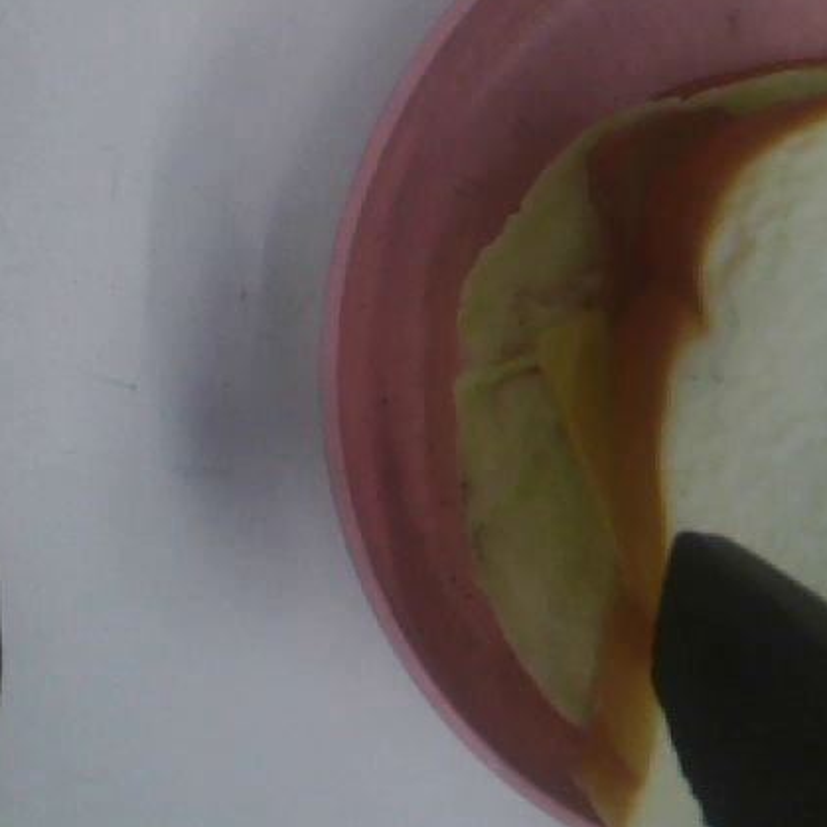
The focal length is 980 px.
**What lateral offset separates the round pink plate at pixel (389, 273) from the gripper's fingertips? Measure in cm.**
Something like 1.5 cm to the right.

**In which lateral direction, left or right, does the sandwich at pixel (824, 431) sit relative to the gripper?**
Right!

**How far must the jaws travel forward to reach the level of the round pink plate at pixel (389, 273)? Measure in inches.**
I'd say 3.7 in.

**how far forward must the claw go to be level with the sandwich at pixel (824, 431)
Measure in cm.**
5.8 cm along the approach axis.

